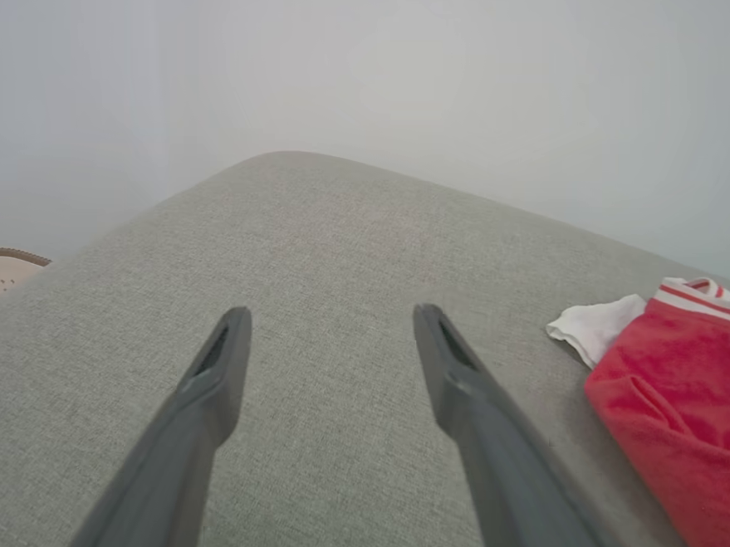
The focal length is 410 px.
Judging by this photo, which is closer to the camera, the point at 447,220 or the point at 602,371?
the point at 602,371

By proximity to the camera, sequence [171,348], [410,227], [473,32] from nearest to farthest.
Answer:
[171,348], [410,227], [473,32]

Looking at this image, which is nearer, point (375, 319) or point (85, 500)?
point (85, 500)

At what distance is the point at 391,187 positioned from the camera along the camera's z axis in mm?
469

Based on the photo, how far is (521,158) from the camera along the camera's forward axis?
24.10 inches

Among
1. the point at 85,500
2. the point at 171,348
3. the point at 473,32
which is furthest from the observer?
the point at 473,32

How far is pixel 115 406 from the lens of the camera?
0.21 meters

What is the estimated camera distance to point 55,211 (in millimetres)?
669

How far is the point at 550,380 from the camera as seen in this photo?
0.852 feet

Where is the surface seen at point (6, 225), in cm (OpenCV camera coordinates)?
(-57.0, -7.6, 59.7)

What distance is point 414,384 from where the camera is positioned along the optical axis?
24.4 cm

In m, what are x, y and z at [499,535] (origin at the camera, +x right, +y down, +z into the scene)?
(0.020, 0.040, 0.064)

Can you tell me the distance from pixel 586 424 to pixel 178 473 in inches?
9.52

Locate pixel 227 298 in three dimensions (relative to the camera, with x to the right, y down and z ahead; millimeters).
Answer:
(-94, 17, 274)

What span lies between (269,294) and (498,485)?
23.5cm

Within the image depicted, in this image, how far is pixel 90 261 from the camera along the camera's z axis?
29.3 cm

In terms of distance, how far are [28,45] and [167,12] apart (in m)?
0.24

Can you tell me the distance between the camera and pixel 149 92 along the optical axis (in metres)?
0.75

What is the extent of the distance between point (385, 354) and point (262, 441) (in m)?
0.09

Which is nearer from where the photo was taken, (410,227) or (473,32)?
(410,227)

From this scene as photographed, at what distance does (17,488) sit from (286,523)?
5.03 inches

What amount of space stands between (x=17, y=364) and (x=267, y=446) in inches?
6.14

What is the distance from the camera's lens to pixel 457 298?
305 mm
